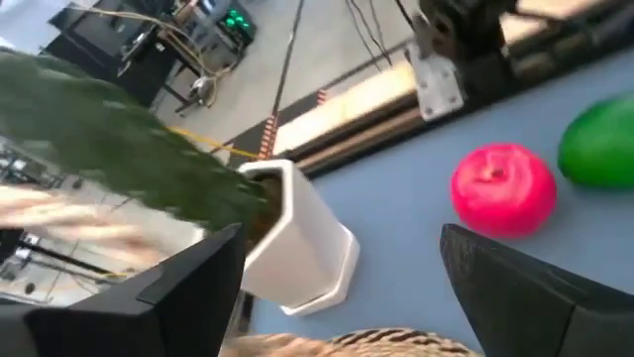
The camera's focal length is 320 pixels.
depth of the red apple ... 9.7 in.
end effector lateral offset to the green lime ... Right: 7.7 in.
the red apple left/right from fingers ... Right: 5.2 in.
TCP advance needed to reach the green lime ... 5.3 in.
